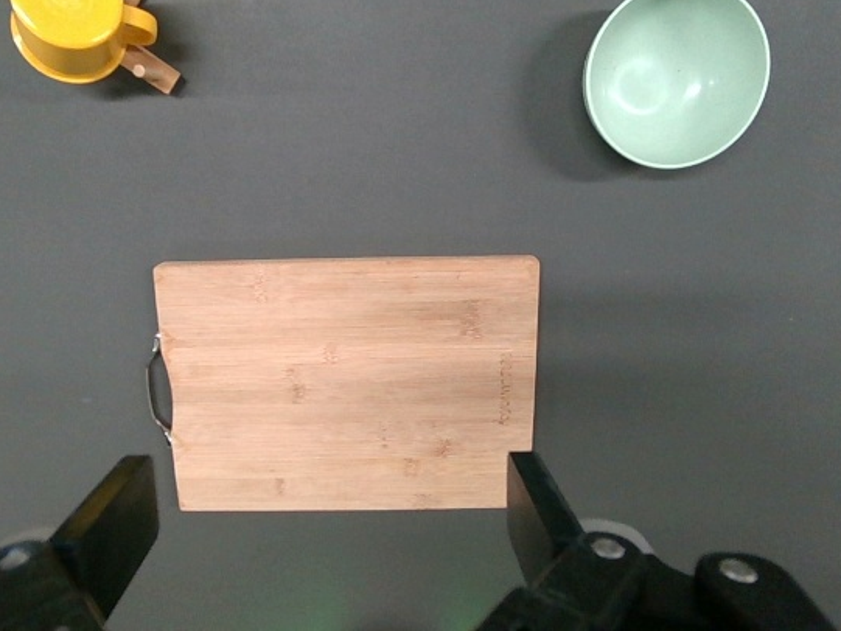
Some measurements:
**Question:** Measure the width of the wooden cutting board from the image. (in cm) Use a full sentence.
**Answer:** The estimated width of the wooden cutting board is 32.4 centimeters.

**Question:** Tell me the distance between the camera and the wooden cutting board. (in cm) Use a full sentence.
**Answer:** The camera is separated from the wooden cutting board by 53.7 centimeters.

